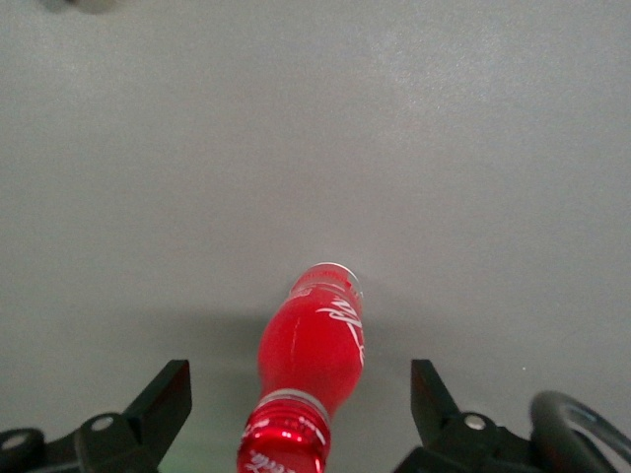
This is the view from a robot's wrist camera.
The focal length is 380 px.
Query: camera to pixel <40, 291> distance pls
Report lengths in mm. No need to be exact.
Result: 308 millimeters
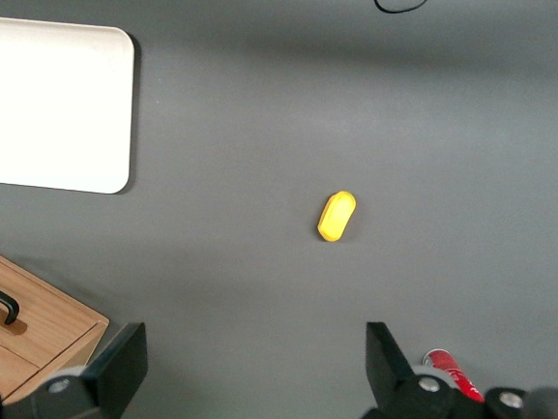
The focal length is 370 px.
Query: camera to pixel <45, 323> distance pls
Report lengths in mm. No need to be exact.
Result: 554 millimeters
